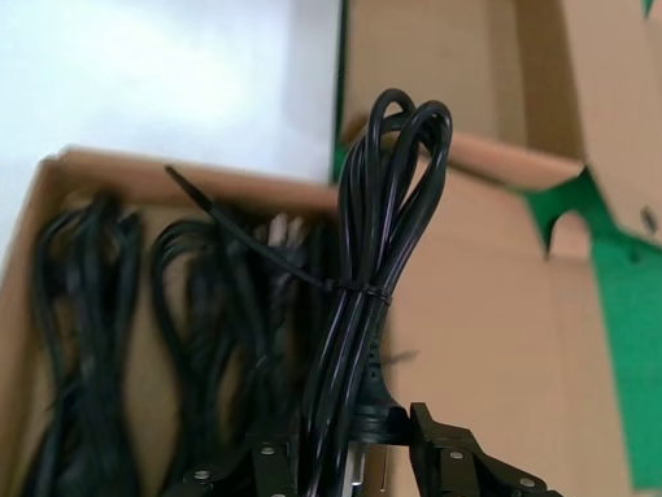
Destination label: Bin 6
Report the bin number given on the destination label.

The destination label gives bin number 6.

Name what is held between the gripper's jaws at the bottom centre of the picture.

A bundled black cable

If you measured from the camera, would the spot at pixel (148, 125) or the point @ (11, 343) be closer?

The point @ (11, 343).

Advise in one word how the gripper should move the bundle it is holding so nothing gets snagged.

Slowly

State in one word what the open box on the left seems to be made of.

Cardboard

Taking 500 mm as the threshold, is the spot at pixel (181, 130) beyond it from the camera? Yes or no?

No.

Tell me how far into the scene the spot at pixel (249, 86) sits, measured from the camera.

366 mm.

